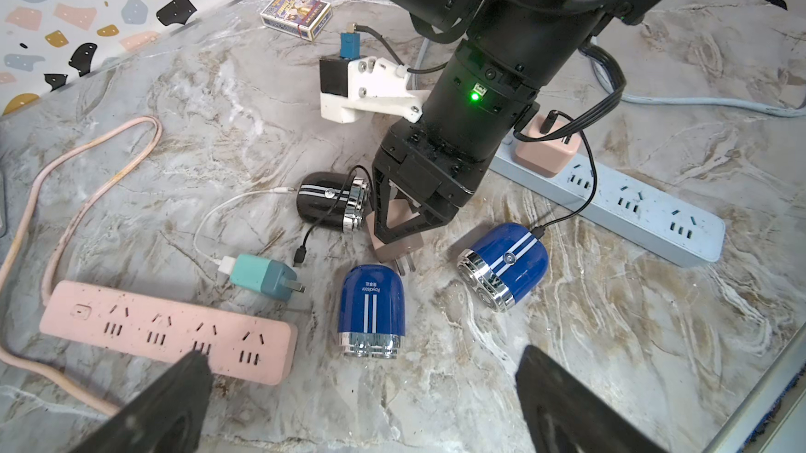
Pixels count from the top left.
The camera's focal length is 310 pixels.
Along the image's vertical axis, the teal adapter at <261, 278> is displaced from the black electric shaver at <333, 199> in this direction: down.
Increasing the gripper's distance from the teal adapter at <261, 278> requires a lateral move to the right.
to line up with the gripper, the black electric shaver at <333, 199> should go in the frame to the right.
